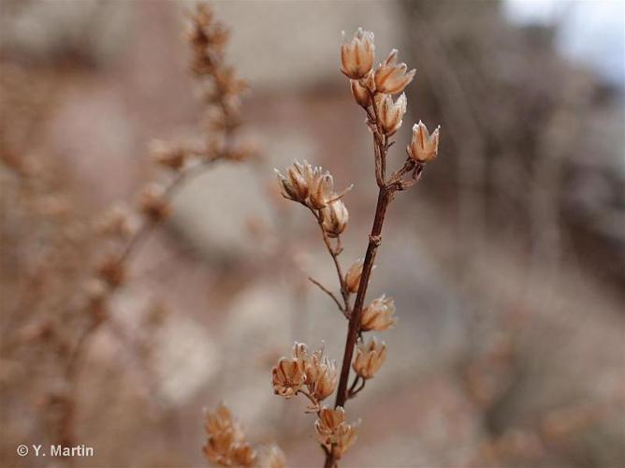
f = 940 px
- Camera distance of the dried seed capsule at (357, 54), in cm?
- about 7.2 cm
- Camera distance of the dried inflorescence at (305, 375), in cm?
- about 7.6 cm
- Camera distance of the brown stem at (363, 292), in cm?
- about 7.5 cm
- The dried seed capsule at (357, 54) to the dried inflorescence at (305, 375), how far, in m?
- about 0.026 m
